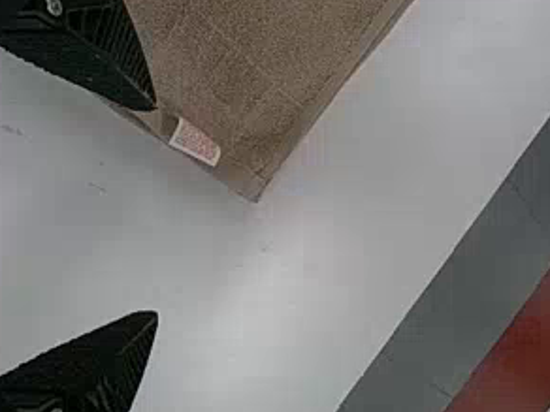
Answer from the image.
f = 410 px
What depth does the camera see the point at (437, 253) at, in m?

About 0.351 metres.

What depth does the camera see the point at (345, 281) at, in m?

About 0.324 metres.

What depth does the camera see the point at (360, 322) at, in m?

About 0.344 metres.

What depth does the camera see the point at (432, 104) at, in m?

About 0.304 metres.

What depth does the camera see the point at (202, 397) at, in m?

About 0.310 metres.

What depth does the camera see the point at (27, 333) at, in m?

About 0.254 metres.

